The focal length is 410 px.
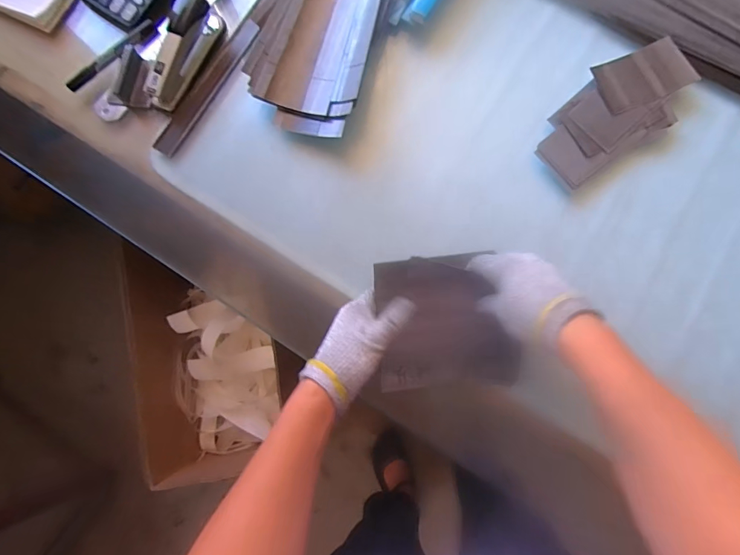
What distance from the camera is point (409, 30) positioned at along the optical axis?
58.1 cm

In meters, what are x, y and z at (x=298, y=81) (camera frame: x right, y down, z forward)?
(-0.093, -0.257, 0.536)

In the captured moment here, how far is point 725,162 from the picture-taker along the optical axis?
1.630 feet

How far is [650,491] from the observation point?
27.6 centimetres

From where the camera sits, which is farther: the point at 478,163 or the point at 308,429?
the point at 478,163

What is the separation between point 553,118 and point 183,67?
19.50 inches

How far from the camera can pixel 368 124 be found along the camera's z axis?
55.3 centimetres

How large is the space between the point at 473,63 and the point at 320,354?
1.413ft

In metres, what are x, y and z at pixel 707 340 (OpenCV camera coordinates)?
(0.389, 0.073, 0.455)

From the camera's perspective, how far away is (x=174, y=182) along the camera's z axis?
0.559m

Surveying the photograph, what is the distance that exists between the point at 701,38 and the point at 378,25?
0.434 m

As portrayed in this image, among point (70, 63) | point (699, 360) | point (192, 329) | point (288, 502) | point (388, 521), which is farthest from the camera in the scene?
point (192, 329)

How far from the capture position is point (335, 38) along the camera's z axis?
543 mm

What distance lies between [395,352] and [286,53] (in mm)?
415

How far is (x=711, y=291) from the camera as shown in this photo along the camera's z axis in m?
0.470

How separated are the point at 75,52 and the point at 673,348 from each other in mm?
931

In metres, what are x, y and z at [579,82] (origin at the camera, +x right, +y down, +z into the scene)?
(0.277, -0.258, 0.522)

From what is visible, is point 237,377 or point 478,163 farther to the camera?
point 237,377

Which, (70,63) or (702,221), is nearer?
(702,221)

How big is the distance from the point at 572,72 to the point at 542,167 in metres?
0.150

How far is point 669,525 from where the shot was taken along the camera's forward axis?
263 mm

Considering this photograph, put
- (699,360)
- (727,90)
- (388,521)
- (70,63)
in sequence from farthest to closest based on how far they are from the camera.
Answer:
(388,521) → (70,63) → (727,90) → (699,360)

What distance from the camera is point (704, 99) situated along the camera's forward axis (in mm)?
502
